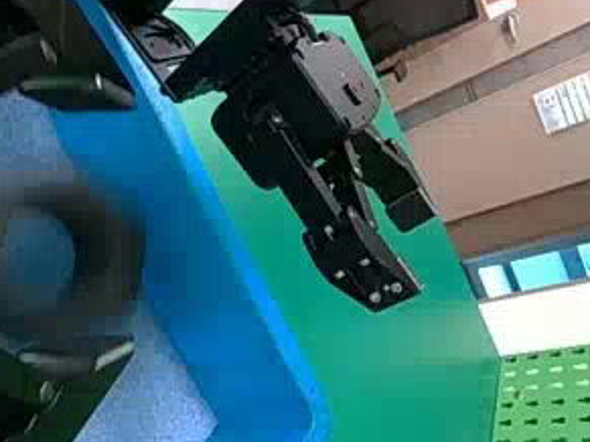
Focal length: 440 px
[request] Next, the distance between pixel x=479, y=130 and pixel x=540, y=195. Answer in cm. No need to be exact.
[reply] about 45 cm
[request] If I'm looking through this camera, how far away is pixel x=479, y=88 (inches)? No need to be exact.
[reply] about 88 in
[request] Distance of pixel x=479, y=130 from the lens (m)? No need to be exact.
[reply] about 2.21 m
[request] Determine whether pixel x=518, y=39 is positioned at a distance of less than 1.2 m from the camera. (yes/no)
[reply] no
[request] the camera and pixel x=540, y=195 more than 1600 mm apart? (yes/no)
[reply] yes
